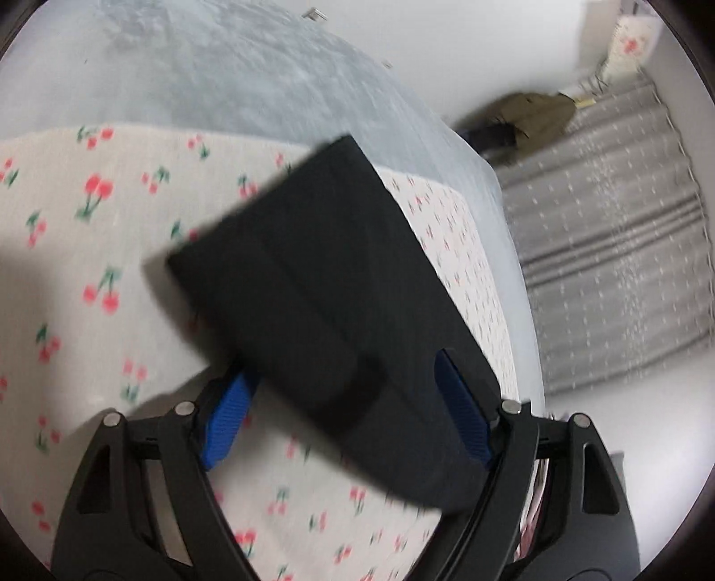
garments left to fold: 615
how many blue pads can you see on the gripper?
there are two blue pads on the gripper.
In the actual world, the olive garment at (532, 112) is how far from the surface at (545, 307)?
1.49m
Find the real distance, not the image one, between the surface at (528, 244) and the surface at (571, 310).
0.67m
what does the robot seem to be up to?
it looks like it's folding or handling a piece of clothing.
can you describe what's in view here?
a dark piece of cloth lies on a white sheet with a red cherry print, with a gripper reaching in from the bottom. behind it there's a grey-blue surface, an olive item and a grey curtain next to pale walls.
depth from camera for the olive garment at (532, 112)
1.23m
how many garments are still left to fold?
615 garments
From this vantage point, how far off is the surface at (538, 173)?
1.60m
